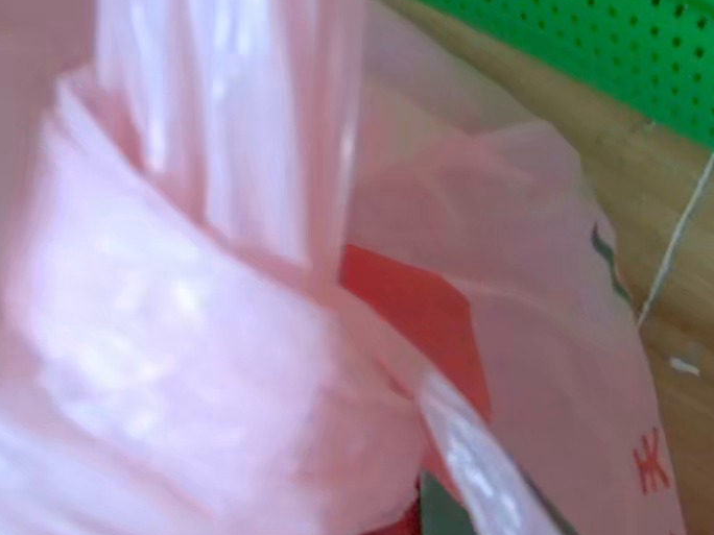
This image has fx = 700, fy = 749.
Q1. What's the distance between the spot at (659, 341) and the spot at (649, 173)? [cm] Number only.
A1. 6.3

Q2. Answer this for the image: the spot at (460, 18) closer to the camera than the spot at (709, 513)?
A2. nope

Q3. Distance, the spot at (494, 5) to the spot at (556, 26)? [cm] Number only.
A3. 2.6

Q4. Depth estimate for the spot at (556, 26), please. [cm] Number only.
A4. 26.6

